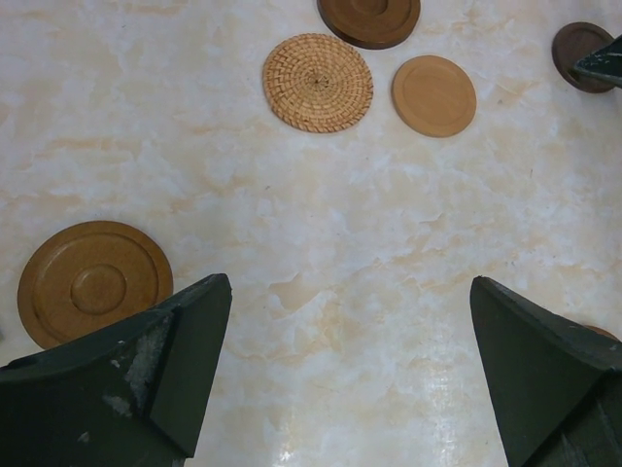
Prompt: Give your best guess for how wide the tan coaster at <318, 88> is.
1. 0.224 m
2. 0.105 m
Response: 2. 0.105 m

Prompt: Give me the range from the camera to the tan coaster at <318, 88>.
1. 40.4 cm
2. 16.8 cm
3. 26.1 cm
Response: 1. 40.4 cm

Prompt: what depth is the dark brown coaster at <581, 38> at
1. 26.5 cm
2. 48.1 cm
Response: 2. 48.1 cm

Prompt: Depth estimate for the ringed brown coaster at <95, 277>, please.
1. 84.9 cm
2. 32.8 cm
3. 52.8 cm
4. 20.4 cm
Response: 2. 32.8 cm

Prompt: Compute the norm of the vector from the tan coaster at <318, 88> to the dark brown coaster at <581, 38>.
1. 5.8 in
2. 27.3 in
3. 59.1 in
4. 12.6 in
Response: 4. 12.6 in

